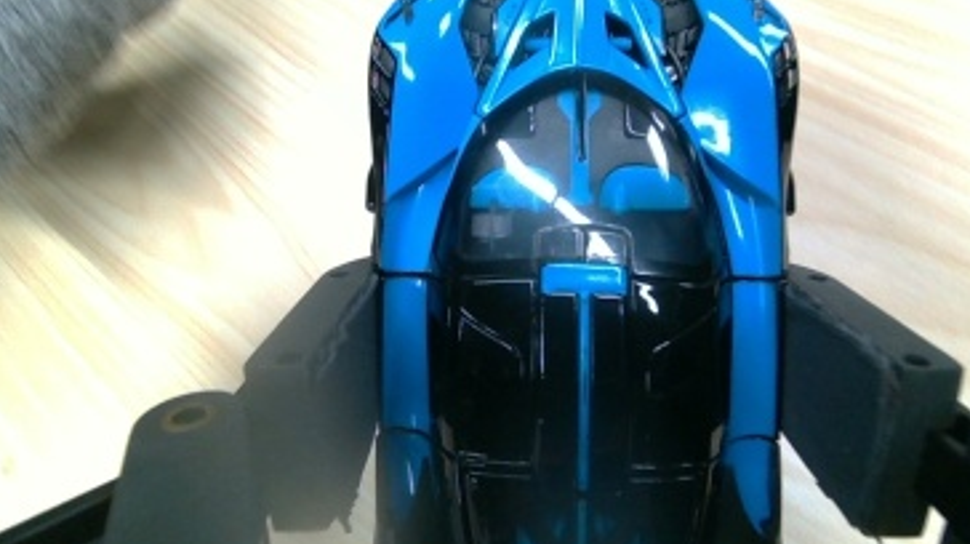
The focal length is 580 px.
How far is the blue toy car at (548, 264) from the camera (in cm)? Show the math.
Real size: about 5.7 cm
Edge pixels: (377, 264), (784, 264)
Apparent size = 784 - 377 = 407 px
Distance from the camera = focal length * real size / apparent size = 580 * 5.7 / 407 = 8.1 cm
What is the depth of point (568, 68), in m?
0.08
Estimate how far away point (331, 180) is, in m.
0.20
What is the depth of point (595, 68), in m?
0.08
